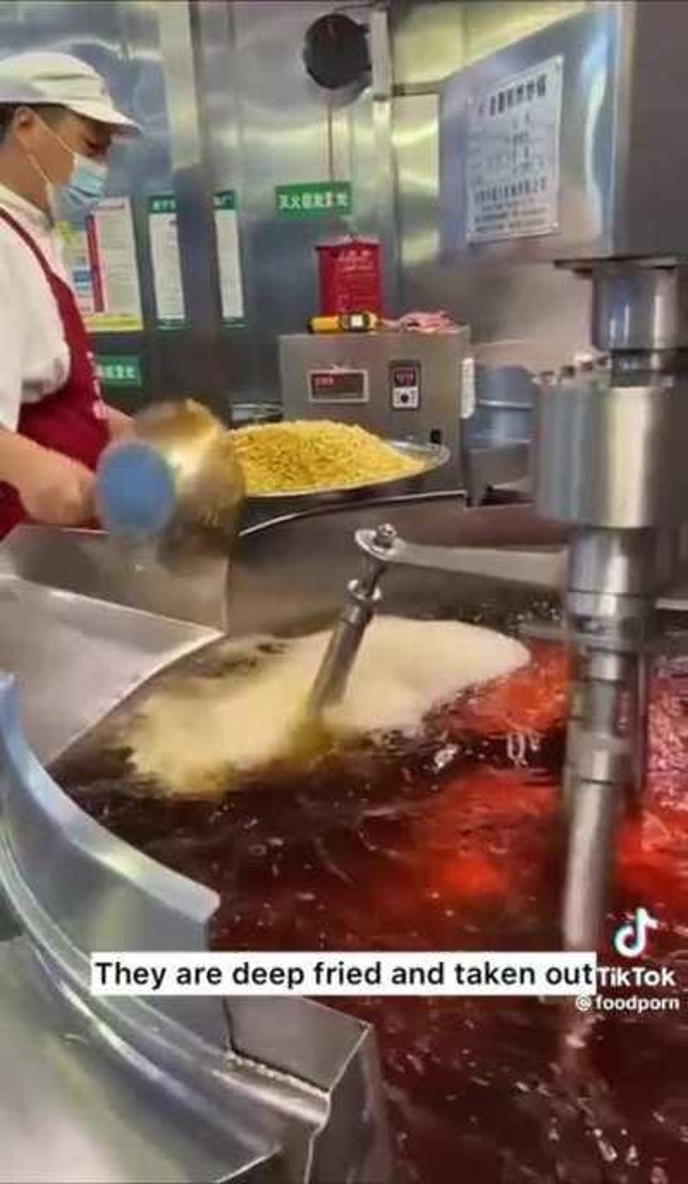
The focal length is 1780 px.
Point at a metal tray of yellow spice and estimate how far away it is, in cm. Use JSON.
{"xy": [360, 489], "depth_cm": 280.1}
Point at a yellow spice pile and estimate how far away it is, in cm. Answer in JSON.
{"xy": [315, 456], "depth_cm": 278.0}
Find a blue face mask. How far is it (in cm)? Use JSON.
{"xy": [76, 186], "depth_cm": 246.3}
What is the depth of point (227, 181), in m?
2.537
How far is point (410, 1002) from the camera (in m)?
2.420
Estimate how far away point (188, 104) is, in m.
2.465
